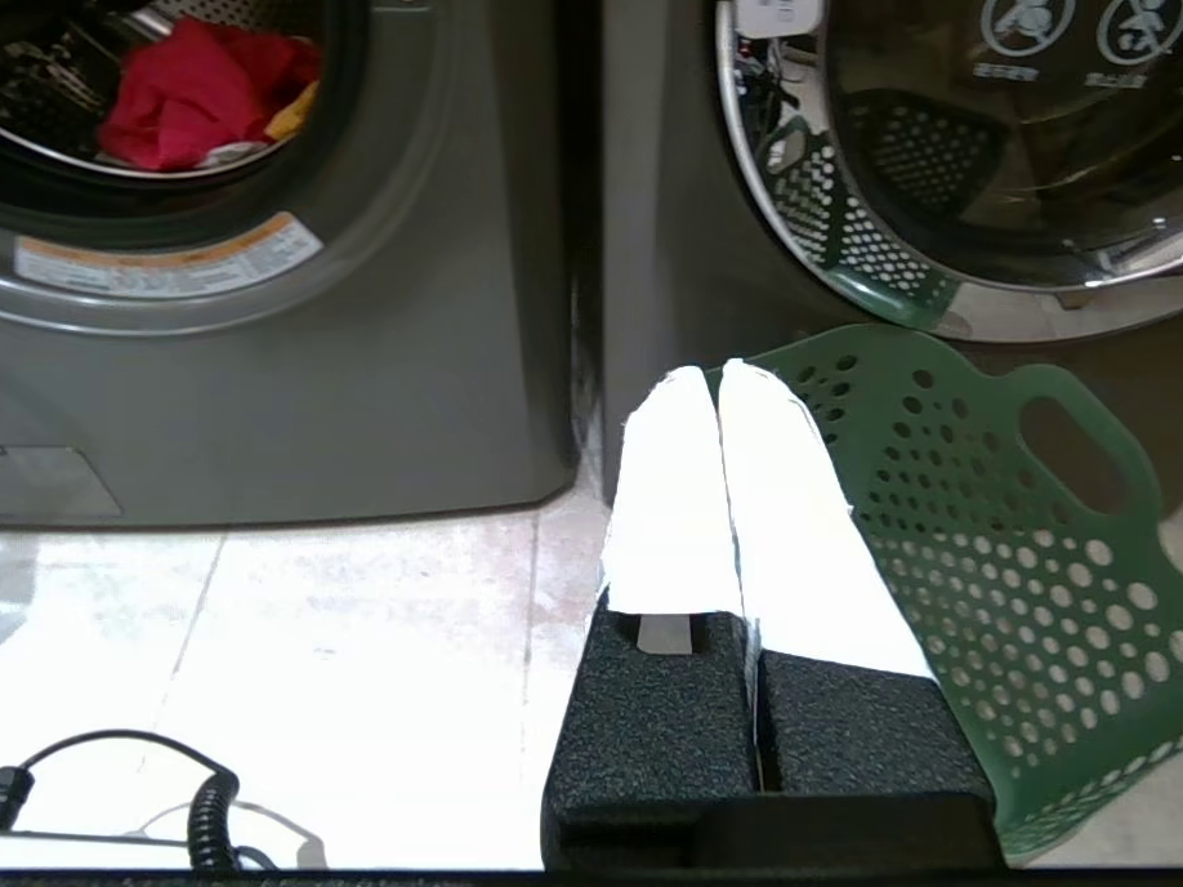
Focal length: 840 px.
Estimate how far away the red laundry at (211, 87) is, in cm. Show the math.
True size ~ 11.5 cm
Opposite edges: (197, 161), (224, 26)
Size in the image = sqrt((224 - 197)**2 + (161 - 26)**2) = 138 px
Depth = focal length * true size / size in the image = 840 * 11.5 / 138 = 70.0 cm
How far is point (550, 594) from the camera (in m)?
0.833
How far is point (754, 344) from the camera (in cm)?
69.4
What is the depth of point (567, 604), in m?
0.827
